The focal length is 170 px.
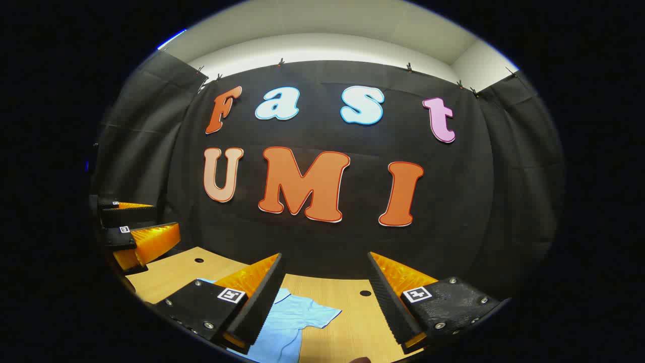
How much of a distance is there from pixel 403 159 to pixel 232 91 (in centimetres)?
96.7

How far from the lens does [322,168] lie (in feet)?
2.006

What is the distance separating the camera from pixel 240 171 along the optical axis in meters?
0.642

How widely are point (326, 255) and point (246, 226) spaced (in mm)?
384

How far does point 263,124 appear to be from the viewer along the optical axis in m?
0.635

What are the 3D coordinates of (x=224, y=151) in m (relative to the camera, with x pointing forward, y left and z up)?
(0.653, 0.472, 0.184)

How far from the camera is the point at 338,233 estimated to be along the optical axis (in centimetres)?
62.6

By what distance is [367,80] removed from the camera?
1.996 ft

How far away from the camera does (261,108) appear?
0.636m

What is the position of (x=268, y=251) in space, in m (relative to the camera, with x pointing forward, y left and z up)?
(0.657, 0.253, -0.344)

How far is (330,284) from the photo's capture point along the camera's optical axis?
2.027 ft

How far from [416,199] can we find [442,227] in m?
0.238

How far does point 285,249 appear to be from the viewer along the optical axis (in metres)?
0.650

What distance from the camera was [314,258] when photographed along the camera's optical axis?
0.651 metres

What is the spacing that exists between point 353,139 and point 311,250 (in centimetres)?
55.4

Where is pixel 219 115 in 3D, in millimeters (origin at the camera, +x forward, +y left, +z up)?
(652, 549, 421)

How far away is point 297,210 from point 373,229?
0.322 m

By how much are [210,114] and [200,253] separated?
35.00 inches
